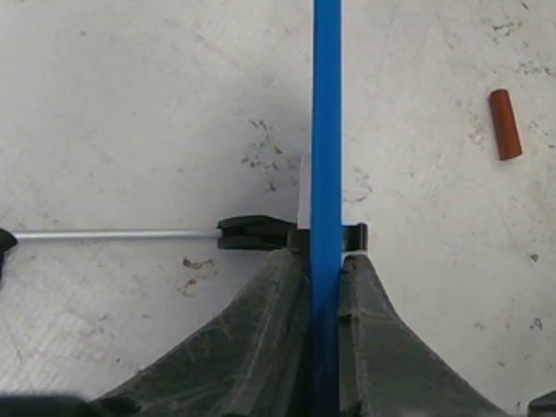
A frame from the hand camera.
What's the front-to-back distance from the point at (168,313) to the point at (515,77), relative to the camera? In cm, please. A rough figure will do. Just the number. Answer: 10
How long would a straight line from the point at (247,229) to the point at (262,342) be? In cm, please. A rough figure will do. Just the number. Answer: 26
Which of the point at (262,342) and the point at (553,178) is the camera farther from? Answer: point at (553,178)
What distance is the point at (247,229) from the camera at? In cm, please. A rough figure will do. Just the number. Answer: 35
